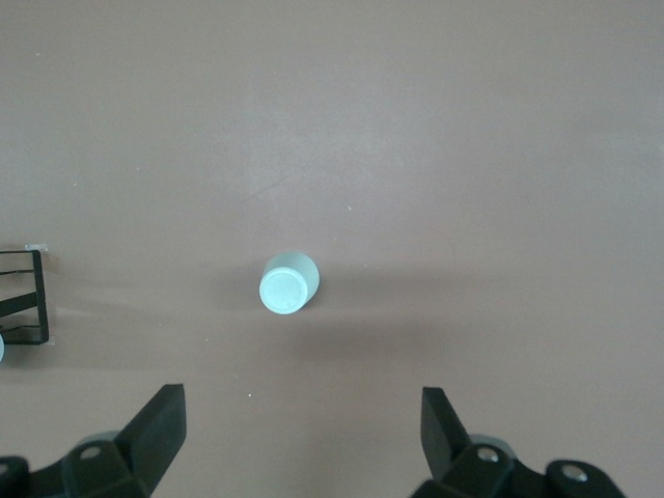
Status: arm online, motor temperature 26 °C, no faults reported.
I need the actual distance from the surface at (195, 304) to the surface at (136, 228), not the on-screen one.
13.0 centimetres
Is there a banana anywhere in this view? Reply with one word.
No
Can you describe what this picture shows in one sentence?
A pale mint cup sits on a plain grayish-beige surface, with a black frame partly visible at the left edge and two dark gripper fingers at the bottom.
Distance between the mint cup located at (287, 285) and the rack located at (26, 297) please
35.8 centimetres
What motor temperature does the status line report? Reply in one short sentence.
The motor temperature is reported as 26 °C.
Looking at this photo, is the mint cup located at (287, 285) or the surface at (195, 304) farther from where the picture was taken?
the surface at (195, 304)
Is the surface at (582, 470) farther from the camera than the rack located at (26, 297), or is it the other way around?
the rack located at (26, 297)
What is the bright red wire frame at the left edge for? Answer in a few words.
Unclear, but the frame is black.
